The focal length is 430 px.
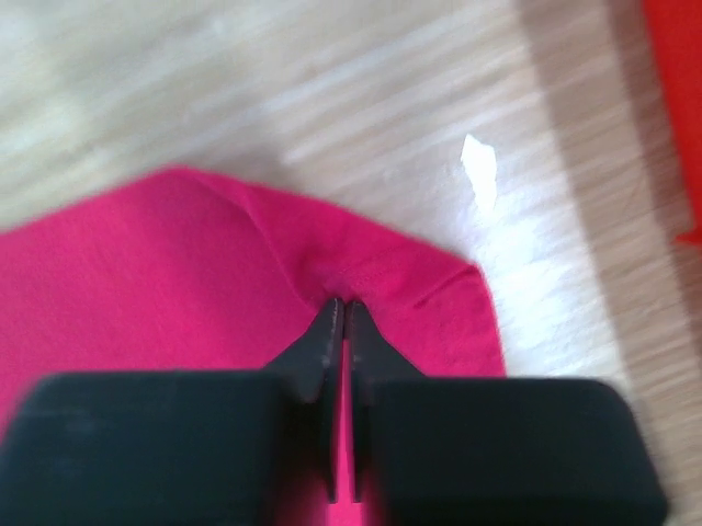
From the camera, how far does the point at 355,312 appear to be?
0.13 m

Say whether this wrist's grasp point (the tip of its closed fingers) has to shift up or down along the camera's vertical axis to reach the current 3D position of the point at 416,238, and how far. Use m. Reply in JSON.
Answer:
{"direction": "up", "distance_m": 0.027}

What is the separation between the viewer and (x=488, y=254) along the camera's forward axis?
0.548ft

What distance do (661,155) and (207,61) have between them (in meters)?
0.17

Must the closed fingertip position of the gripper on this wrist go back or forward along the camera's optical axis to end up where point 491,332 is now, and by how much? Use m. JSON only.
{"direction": "forward", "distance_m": 0.020}

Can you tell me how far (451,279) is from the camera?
16.5cm

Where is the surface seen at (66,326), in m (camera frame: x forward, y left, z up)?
(0.174, 0.117, -0.026)

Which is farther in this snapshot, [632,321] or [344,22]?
[632,321]

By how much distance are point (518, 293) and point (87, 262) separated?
0.17m

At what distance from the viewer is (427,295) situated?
16.5cm

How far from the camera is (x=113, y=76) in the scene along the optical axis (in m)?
0.15

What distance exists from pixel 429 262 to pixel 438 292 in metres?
0.01

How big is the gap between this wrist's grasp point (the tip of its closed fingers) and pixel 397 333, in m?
0.03

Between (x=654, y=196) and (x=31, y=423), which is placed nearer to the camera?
(x=31, y=423)

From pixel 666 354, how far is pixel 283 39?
195mm

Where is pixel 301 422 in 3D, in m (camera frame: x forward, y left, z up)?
(0.046, 0.005, -0.017)

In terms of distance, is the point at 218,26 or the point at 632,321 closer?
the point at 218,26

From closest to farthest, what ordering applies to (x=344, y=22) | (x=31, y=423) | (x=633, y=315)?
(x=31, y=423) < (x=344, y=22) < (x=633, y=315)

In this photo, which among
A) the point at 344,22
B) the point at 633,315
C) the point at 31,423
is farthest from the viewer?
the point at 633,315

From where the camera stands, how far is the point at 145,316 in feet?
0.56

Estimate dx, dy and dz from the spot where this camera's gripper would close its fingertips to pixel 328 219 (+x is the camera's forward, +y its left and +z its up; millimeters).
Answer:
(12, 6, 34)

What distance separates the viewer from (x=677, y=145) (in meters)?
0.16

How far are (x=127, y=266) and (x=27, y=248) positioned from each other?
40 millimetres

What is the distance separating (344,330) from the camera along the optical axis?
12.2cm

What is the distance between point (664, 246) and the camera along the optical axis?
0.544 feet

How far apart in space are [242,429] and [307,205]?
5.23 inches

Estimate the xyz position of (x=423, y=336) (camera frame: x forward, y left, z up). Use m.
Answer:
(0.170, -0.028, -0.030)
